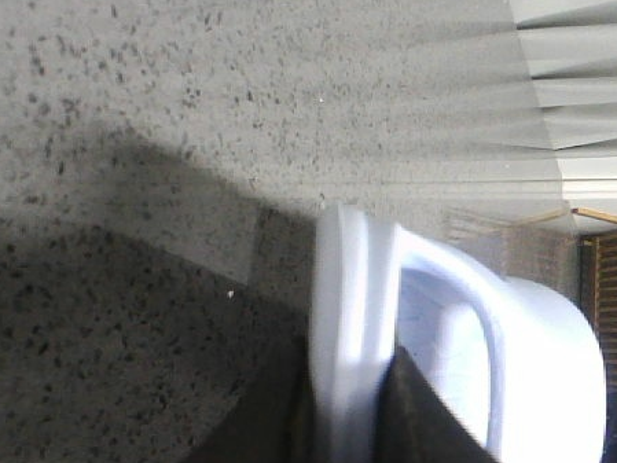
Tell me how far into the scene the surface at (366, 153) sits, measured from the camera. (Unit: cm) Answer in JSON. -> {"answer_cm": 30.1}
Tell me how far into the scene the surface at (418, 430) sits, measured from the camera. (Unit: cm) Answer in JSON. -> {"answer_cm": 8.8}
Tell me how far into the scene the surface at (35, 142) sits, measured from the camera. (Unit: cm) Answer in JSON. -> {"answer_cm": 13.6}
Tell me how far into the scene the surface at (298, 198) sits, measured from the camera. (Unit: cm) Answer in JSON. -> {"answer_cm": 23.9}
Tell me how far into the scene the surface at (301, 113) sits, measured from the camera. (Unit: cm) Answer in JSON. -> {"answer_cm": 24.1}
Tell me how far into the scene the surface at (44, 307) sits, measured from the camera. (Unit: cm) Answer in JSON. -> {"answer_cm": 13.8}
